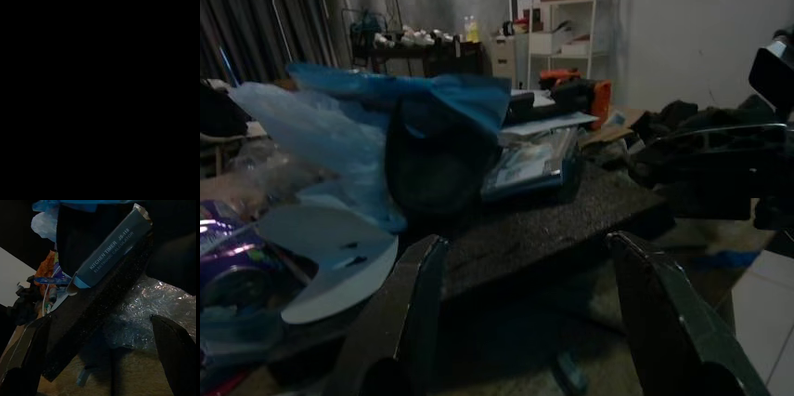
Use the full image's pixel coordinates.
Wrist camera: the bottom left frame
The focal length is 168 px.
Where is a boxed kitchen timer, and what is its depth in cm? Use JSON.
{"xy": [115, 249], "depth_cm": 15.3}
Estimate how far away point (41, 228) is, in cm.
33.0
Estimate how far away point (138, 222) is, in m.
0.144
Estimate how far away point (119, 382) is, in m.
0.175
